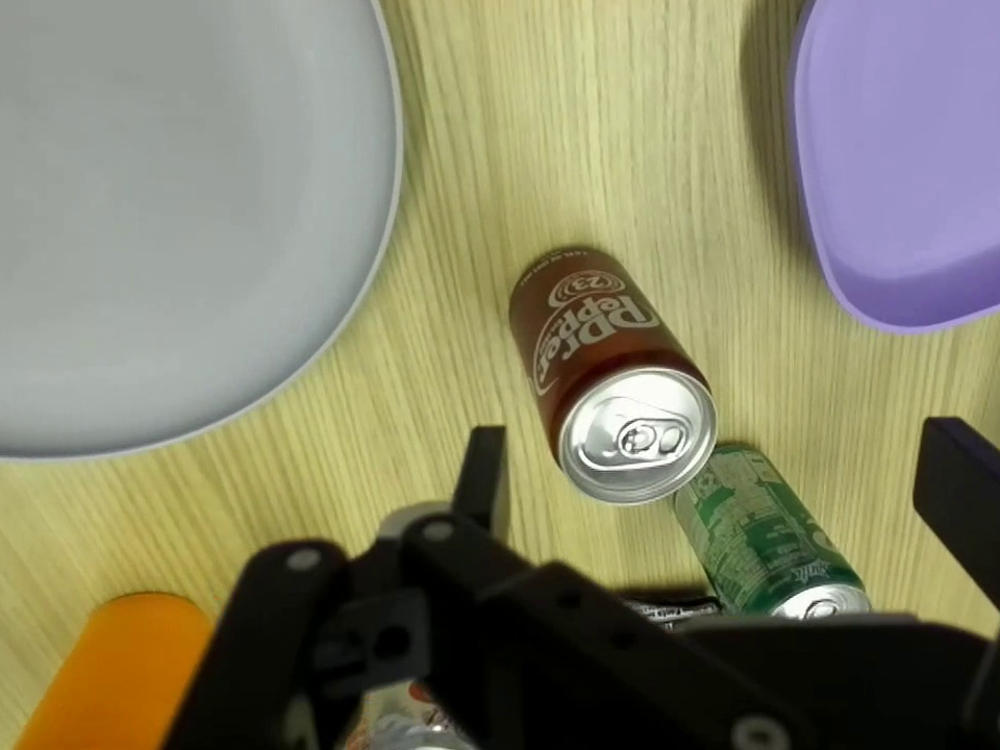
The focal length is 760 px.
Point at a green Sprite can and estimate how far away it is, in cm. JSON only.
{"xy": [767, 536], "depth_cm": 33.2}
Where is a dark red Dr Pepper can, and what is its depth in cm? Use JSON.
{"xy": [591, 323], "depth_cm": 26.2}
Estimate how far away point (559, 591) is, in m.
0.095
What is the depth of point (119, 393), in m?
0.310
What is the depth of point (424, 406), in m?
0.349
